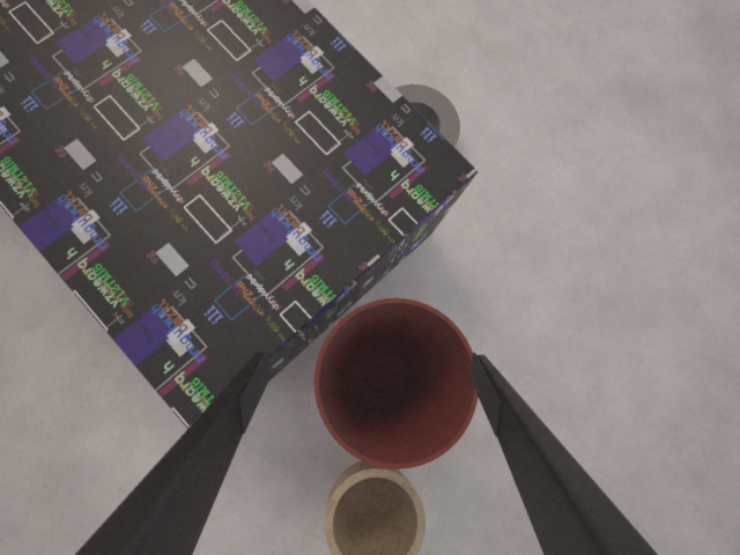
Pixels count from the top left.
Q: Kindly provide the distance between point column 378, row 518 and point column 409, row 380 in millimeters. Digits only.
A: 81
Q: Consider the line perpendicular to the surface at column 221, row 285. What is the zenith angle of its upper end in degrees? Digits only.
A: 0
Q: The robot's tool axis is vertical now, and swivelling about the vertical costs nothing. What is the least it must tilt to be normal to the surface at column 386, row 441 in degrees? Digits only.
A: 84
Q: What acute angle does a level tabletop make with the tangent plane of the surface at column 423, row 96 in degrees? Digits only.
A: 1
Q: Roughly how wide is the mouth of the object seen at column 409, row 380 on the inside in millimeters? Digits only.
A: 62
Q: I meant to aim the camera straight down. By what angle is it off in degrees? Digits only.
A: 12
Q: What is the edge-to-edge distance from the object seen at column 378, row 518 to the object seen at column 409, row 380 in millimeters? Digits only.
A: 16
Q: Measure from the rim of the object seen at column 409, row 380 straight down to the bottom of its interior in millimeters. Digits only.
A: 95
